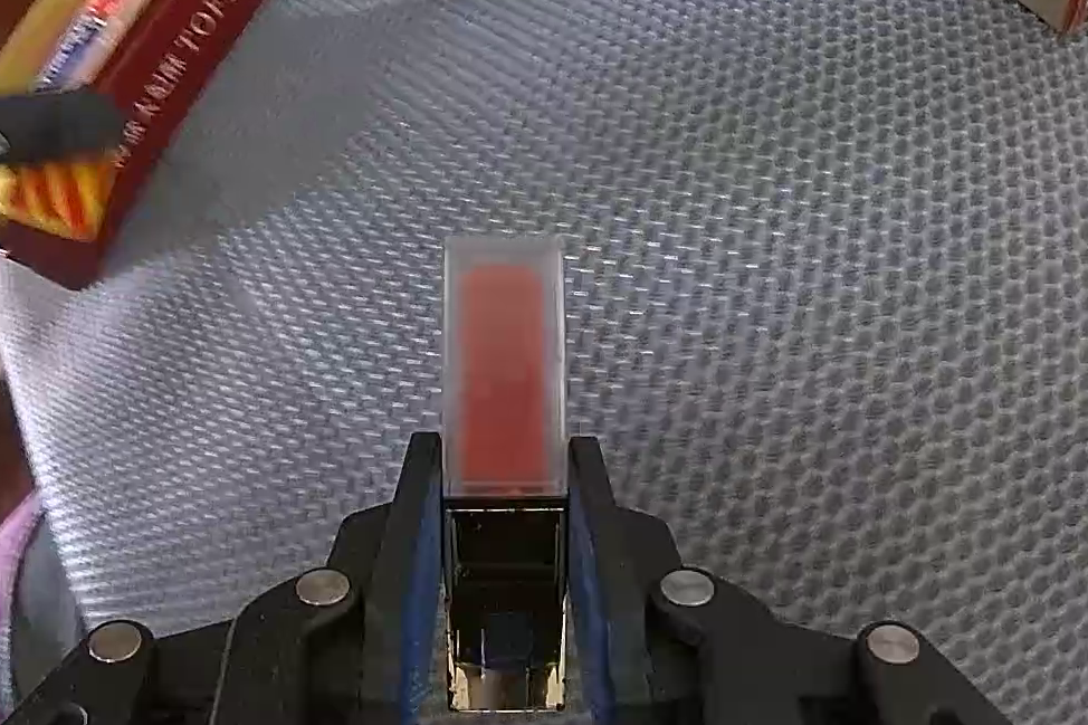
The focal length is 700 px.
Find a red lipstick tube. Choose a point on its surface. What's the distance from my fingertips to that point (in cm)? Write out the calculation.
Where the fingertips would meet: pixel (513, 465), depth ≈ 12.9 cm
Red lipstick tube: pixel (506, 372), depth ≈ 10.3 cm
Forward = object depth - fingertip depth = 10.3 - 12.9 = -2.6 cm
Right of the fingertips ≈ -0.1 cm
Down from the fingertips ≈ -2.2 cm
Total distance = sqrt(forward^2 + right^2 + down^2) = sqrt((-2.6)^2 + (-0.1)^2 + (-2.2)^2) = 3.4 cm
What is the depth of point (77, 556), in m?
0.22
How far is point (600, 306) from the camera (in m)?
0.18
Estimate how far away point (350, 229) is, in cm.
22.9
